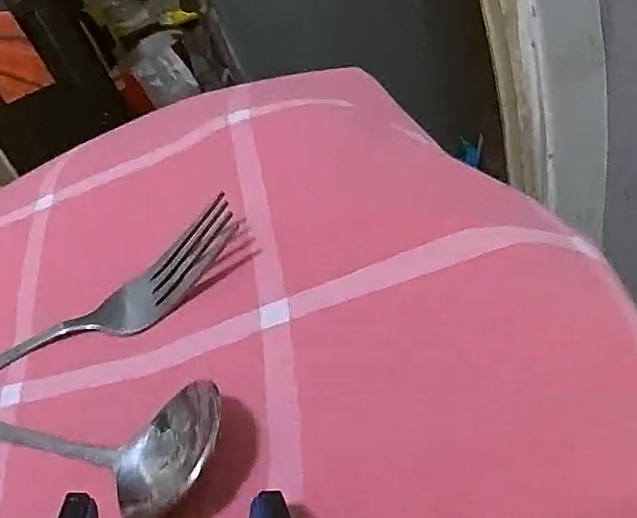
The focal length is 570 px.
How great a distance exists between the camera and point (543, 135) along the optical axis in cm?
72.6

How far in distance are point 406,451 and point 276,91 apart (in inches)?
7.15

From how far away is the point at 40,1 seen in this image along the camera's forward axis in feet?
3.862

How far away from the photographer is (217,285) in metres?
0.179

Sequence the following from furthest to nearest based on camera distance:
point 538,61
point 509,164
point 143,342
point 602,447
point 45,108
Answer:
point 45,108 → point 509,164 → point 538,61 → point 143,342 → point 602,447

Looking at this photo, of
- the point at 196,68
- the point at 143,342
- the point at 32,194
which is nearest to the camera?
the point at 143,342

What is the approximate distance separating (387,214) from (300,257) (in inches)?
1.22

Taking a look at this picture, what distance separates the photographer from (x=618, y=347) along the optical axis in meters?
0.125

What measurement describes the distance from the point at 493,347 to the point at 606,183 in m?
0.770

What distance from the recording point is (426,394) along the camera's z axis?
0.421ft

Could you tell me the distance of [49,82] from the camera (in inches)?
49.76

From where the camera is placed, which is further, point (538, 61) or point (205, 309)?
point (538, 61)

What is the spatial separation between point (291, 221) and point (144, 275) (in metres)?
0.054

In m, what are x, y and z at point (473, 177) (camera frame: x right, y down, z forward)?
(0.052, -0.028, 0.183)

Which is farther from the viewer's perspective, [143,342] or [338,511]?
[143,342]

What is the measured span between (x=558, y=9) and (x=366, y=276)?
0.623 m

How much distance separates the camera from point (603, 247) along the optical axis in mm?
849

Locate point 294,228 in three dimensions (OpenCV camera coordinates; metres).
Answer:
(-0.008, -0.010, 0.186)

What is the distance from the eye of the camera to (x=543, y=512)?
0.098m

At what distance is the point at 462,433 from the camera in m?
0.118

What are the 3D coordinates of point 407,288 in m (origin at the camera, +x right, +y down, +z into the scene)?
(0.024, 0.007, 0.155)

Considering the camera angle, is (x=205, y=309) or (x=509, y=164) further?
(x=509, y=164)

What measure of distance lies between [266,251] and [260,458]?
0.073 meters
